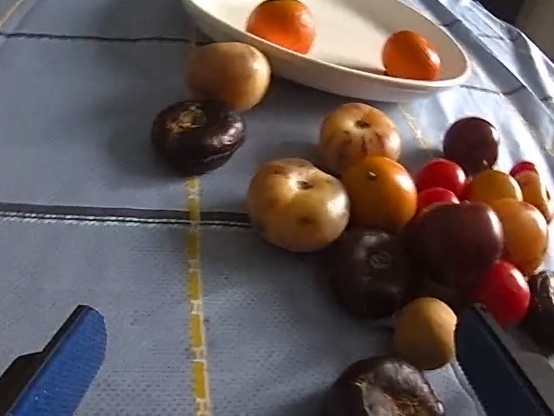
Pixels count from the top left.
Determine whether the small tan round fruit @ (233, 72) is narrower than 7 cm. yes
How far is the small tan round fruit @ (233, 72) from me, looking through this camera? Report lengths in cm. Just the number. 21.9
